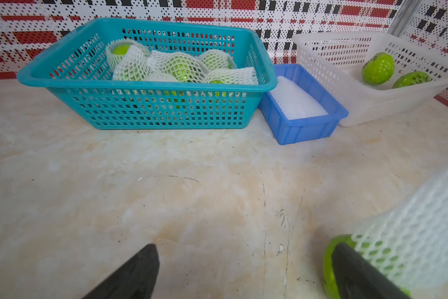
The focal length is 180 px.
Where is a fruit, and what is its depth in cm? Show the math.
Position in the image: (378, 69)
Opposite edges: (369, 60), (388, 80)
Span in pixels = √((388 − 369)² + (80 − 60)²) = 28 px
True span ≈ 7.1 cm
Depth = focal length × true span ÷ span in pixels = 180 × 7.1 ÷ 28 = 45.6 cm
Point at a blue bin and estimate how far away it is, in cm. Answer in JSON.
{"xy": [296, 130], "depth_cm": 32.2}
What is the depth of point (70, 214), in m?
0.229
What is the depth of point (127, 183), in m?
0.264
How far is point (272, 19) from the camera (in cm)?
53.2
